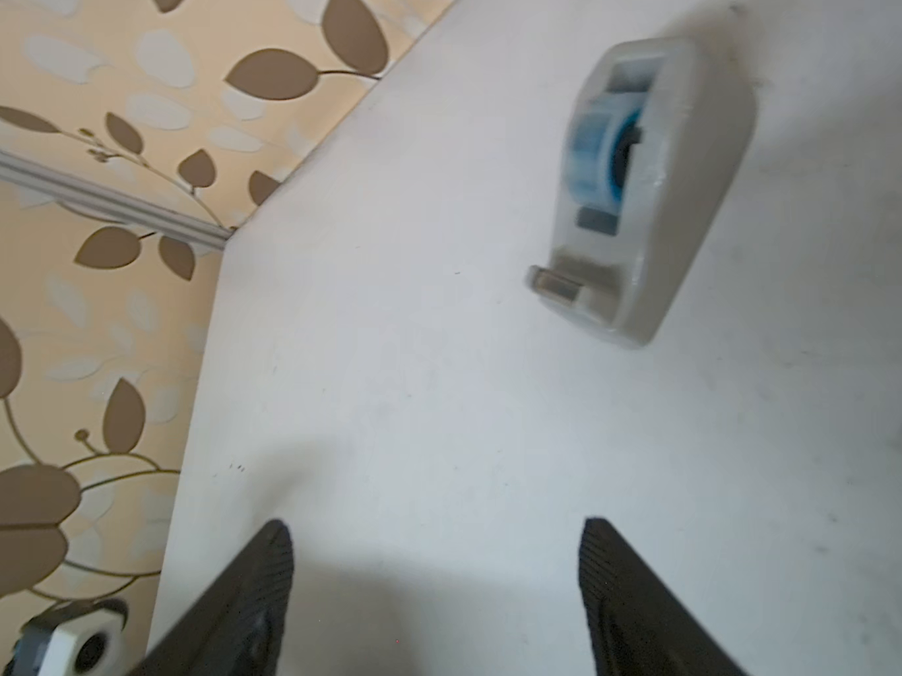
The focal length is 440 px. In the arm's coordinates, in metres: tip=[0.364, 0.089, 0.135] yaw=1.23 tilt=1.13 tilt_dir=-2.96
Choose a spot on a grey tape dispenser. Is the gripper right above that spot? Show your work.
Grey tape dispenser: pixel (652, 193)
Where the gripper would land: (664, 525)
Offset right in the image ≈ 0.036 m, after correcting for the viewing angle (in raw pixels, the point is left of the landing spot)
Offset up in the image ≈ 0.109 m
Image right, in the arm's axes = (cos(yaw), sin(yaw)) = (cos(1.23), sin(1.23)) = (0.334, 0.942)
Image up, in the arm's axes = (-sin(yaw), cos(yaw)) = (-0.942, 0.334)
Move = offset right × image right + offset up × image up = 0.036 × (0.334, 0.942) + 0.109 × (-0.942, 0.334) = (-0.091, 0.070) m
New position = tip + move = (0.364, 0.089) + (-0.091, 0.070) = (0.273, 0.159) m
Distance to move = √((-0.091)² + 0.070²) = 0.115 m
Lined up (within 0.02 m)? 0.115 ≥ 0.02, so no
